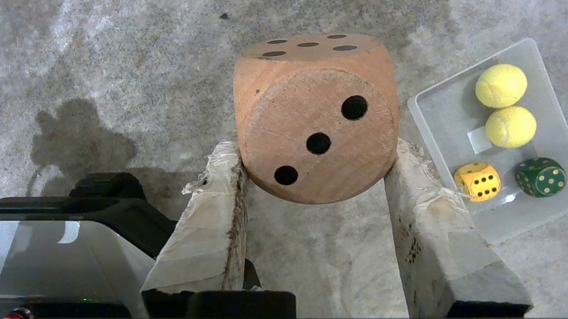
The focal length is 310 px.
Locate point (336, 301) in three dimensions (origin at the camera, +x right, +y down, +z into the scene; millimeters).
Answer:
(101, 273, 593)

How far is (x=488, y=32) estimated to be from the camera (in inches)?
19.23

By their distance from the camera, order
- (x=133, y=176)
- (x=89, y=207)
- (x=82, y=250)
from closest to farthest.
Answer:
(x=82, y=250) < (x=89, y=207) < (x=133, y=176)

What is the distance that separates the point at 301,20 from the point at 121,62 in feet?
1.05

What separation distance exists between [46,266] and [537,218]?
0.67 metres

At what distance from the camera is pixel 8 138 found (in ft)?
1.93

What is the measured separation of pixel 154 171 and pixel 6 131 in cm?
29.0

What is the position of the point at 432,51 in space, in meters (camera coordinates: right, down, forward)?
(0.241, -0.176, 0.500)

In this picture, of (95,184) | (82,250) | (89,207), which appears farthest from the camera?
(95,184)

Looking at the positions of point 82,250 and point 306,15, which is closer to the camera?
point 82,250

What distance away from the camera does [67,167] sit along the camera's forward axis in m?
0.59

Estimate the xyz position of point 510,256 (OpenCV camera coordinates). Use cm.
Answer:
(41.0, 17.6, 55.1)

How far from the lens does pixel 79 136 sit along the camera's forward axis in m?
0.58

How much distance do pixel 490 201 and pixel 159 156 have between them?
1.939 feet

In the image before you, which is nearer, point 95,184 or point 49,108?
point 95,184

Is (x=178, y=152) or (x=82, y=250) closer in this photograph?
(x=82, y=250)

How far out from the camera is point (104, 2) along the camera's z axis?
0.53 metres

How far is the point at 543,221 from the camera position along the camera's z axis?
1.509 ft

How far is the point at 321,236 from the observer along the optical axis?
0.57 metres

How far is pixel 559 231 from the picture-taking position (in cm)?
53.6

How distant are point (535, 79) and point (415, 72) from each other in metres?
0.16

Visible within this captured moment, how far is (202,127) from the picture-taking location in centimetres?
55.4

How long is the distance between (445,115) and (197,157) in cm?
43.5
